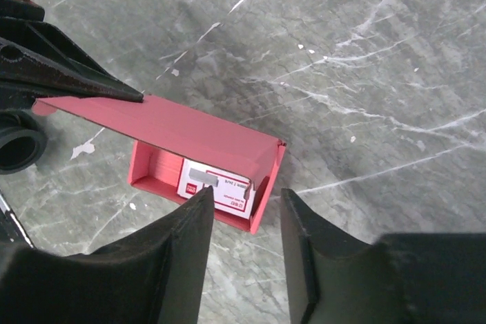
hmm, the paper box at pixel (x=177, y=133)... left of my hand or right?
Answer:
left
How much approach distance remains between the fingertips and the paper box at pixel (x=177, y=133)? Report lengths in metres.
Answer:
0.045 meters
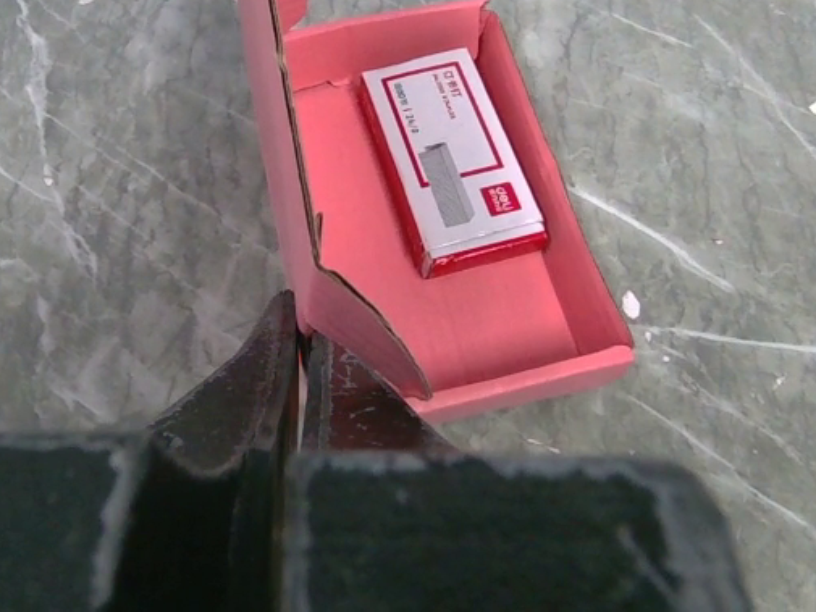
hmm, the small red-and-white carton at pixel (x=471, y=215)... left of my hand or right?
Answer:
right
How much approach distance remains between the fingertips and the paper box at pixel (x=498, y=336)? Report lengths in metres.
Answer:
0.026 meters
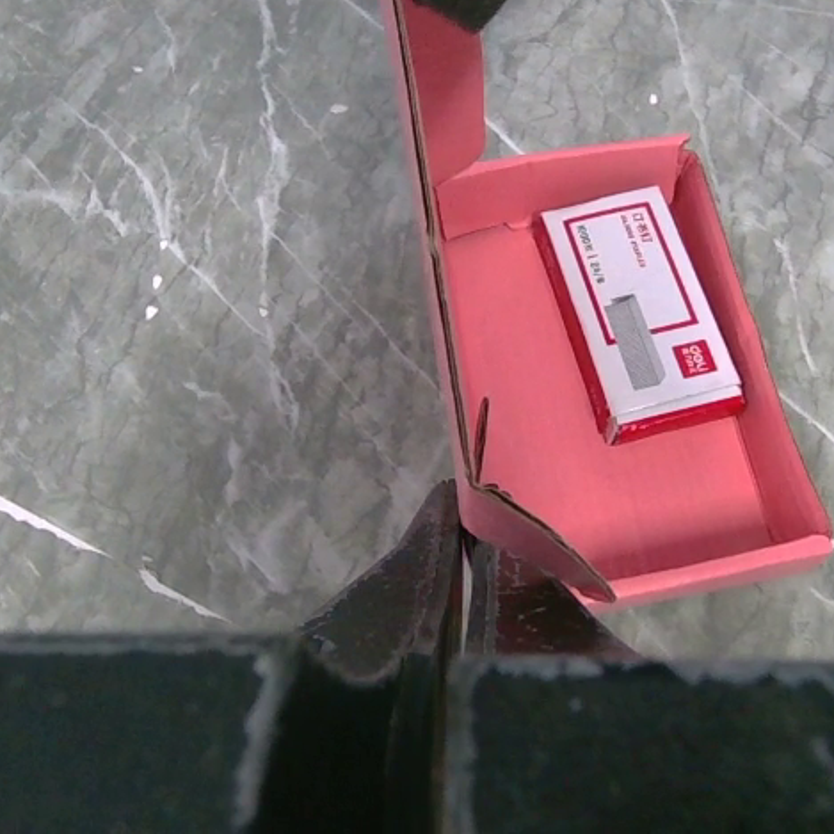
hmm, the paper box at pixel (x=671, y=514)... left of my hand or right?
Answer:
right
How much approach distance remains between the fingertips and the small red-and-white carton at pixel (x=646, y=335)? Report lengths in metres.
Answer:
0.070 meters
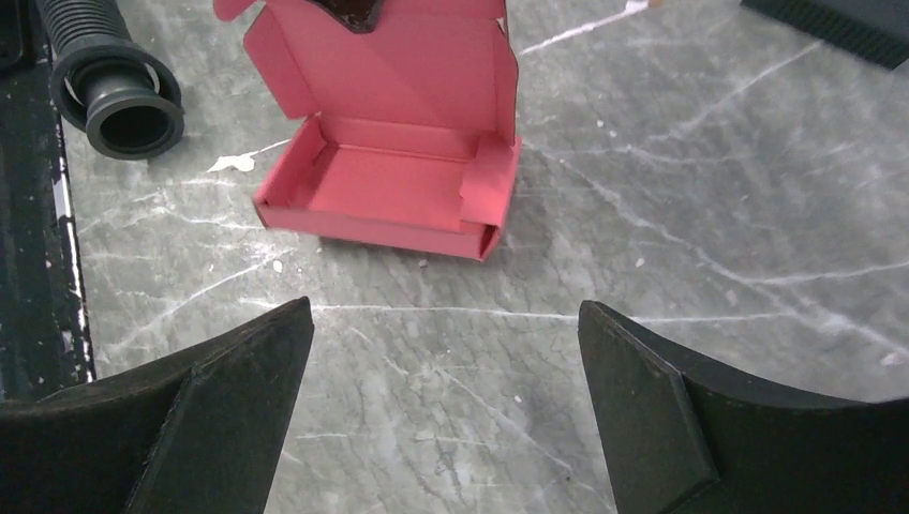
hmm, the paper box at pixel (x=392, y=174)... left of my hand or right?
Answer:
left
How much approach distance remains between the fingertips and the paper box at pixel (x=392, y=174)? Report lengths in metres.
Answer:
0.146 meters
